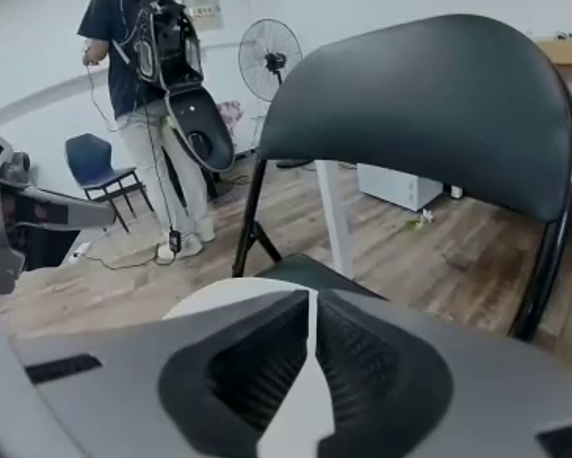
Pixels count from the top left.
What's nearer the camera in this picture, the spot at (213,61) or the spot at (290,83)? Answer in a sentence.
In this photo, of the spot at (213,61) and the spot at (290,83), the one closer to the camera is the spot at (290,83).

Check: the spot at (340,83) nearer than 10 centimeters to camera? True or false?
False

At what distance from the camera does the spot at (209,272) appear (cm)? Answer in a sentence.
The camera sees the spot at (209,272) at a depth of 117.1 centimeters.

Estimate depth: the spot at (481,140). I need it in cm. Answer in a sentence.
The range from the camera to the spot at (481,140) is 14.9 centimeters.

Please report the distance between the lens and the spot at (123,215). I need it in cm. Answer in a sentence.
The camera is separated from the spot at (123,215) by 204.1 centimeters.

